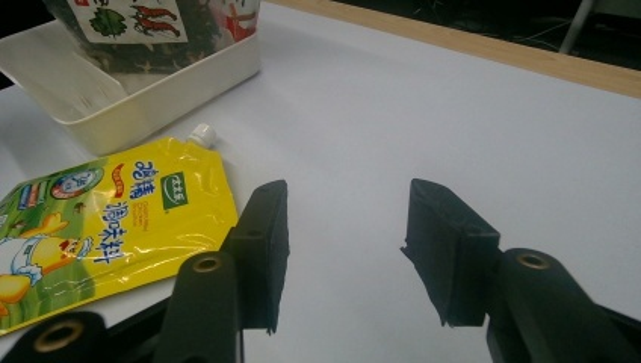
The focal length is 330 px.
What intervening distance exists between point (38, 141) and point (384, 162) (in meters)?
0.373

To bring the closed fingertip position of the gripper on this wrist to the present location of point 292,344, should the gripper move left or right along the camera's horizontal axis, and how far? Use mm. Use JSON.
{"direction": "left", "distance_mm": 25}

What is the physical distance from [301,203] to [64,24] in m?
0.302

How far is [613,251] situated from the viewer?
0.688 feet

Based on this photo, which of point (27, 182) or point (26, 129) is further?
point (26, 129)

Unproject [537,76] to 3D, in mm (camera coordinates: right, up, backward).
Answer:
(229, 111, -344)

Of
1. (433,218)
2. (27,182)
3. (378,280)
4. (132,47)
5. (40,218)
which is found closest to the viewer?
(433,218)

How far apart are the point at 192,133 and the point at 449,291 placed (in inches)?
10.91

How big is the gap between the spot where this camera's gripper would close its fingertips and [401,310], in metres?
0.120

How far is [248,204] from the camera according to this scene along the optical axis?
0.288ft

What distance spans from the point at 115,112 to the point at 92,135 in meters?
0.029

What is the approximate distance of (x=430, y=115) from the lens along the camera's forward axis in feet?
1.046

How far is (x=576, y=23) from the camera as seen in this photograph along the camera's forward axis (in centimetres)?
130.8

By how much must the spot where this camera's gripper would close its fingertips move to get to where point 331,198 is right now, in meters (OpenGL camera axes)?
(0.001, -0.007, -0.149)

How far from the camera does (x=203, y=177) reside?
0.274 meters

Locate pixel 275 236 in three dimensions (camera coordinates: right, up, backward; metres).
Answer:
(-0.011, -0.013, -0.080)

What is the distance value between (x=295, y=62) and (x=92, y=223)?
0.283 m

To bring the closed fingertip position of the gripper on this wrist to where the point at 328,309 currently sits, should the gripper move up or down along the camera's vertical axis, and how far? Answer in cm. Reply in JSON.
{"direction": "down", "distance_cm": 7.3}

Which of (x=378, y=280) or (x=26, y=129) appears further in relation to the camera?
(x=26, y=129)

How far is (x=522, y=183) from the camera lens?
0.830ft

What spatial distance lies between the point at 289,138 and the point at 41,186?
21.7 cm

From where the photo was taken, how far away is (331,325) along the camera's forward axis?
0.647 feet

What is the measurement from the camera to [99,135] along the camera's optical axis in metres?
0.294

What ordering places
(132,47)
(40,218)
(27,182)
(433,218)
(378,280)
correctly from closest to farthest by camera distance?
(433,218) → (378,280) → (40,218) → (27,182) → (132,47)

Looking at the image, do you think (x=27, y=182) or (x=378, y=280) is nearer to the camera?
(x=378, y=280)

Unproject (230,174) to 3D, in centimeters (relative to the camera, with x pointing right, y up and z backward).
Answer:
(-7.9, 0.6, -29.1)

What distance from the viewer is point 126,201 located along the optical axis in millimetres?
263
